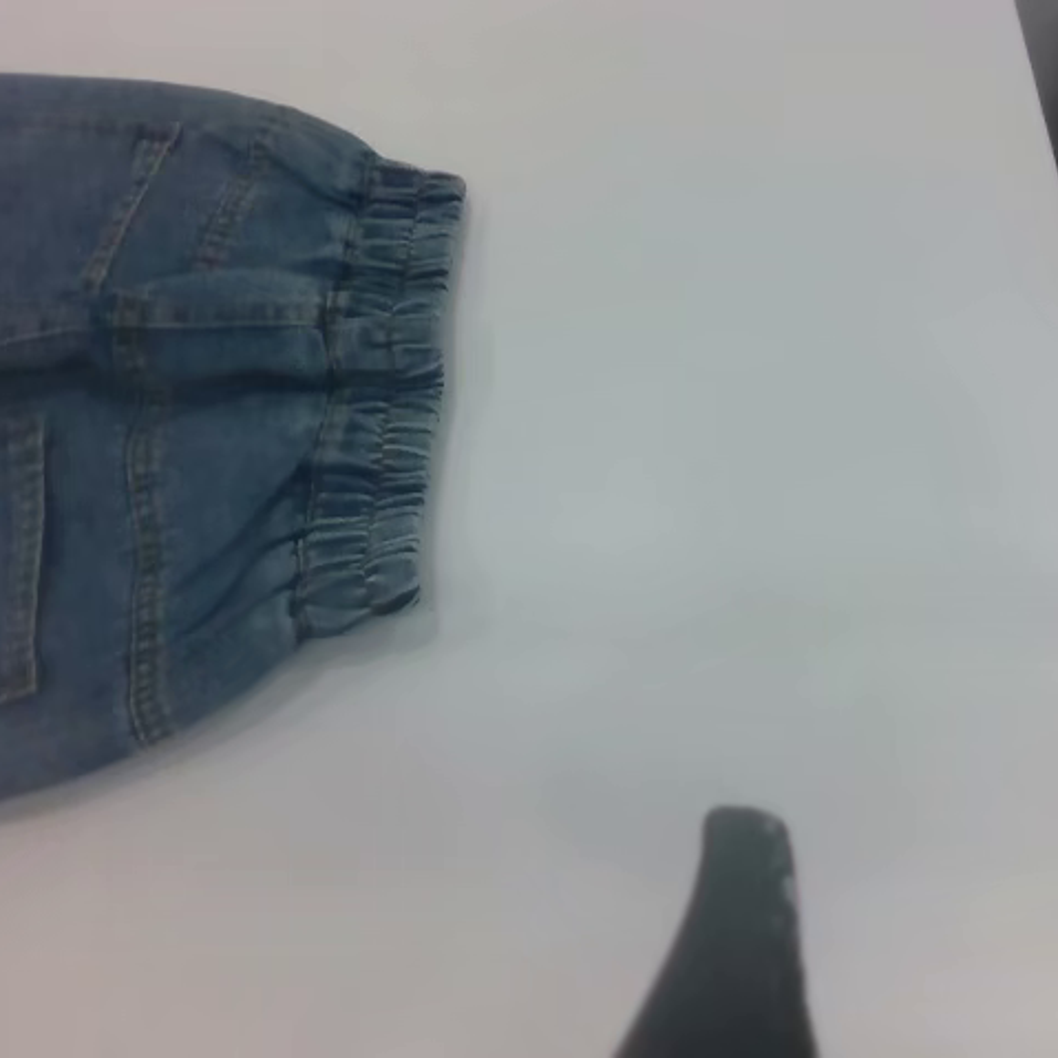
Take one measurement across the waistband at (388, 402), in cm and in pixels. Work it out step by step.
Physical size ≈ 4.1 cm
Edge pixels: (333, 396), (438, 409)
Size in pixels = √((438 - 333)² + (409 - 396)²) = 106 px
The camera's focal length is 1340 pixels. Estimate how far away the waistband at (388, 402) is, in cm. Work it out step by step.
Distance from the camera = focal length · physical size / size in pixels = 1340 · 4.1 / 106 = 51.8 cm
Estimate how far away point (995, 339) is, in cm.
53.9
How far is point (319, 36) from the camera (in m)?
0.66
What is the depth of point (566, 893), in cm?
42.2
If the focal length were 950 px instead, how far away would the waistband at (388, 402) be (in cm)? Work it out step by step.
Distance from the camera = focal length · physical size / size in pixels = 950 · 4.1 / 106 = 36.7 cm
